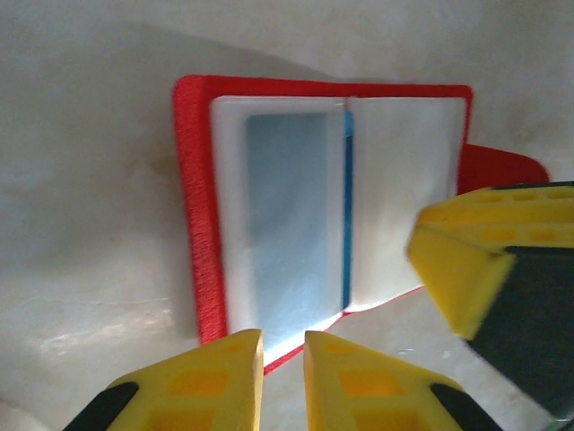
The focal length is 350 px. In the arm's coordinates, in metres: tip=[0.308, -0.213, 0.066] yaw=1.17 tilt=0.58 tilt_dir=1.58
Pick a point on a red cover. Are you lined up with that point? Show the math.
Red cover: at (485, 166)
Spot straight below the gripper: (224, 288)
Offset right in the image ≈ 0.135 m
Offset up in the image ≈ 0.041 m
Image right, in the arm's axes = (cos(yaw), sin(yaw)) = (cos(1.17), sin(1.17)) = (0.390, 0.921)
Image up, in the arm's axes = (-sin(yaw), cos(yaw)) = (-0.921, 0.390)
Move = offset right · image right + offset up · image up = 0.135 · (0.390, 0.921) + 0.041 · (-0.921, 0.390) = (0.015, 0.140) m
Target = tip + move = (0.308, -0.213) + (0.015, 0.140) = (0.323, -0.073) m
Distance to move = √(0.015² + 0.140²) = 0.141 m
Lined up (within 0.02 m)? 0.141 ≥ 0.02, so no
